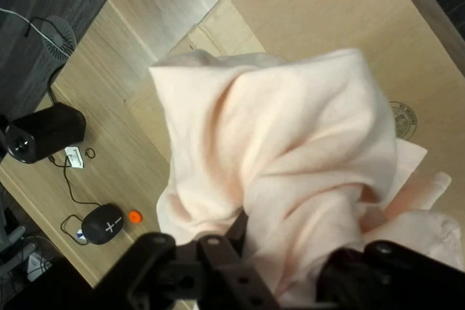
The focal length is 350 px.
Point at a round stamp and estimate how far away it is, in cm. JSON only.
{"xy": [405, 120], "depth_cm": 38.3}
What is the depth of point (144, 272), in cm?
10.3
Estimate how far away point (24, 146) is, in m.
0.85
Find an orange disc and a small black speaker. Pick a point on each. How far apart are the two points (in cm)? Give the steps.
Orange disc: at (134, 214), depth ≈ 101.6 cm
Small black speaker: at (51, 129), depth ≈ 87.4 cm
Difference in the image plane ≈ 28.9 cm
Depth difference = 101.6 − 87.4 = 14.2 cm
Total distance = √(difference in the image plane² + depth difference²) = √(28.9² + 14.2²) = 32.2 cm
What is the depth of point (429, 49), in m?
0.35
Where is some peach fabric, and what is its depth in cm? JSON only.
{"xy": [289, 153], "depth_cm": 14.3}
